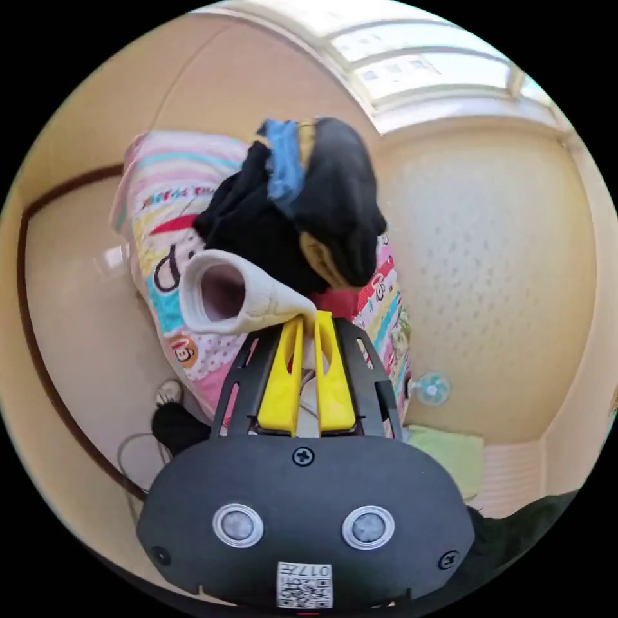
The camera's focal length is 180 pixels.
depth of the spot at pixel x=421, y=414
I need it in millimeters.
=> 1977
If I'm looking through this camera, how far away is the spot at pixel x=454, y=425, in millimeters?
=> 1760
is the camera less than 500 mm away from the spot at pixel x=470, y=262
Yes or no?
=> no
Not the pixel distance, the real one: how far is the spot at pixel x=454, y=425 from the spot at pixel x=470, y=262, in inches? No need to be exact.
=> 84
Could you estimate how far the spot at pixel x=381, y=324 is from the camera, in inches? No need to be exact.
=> 45
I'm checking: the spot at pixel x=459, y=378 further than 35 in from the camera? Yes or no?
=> yes
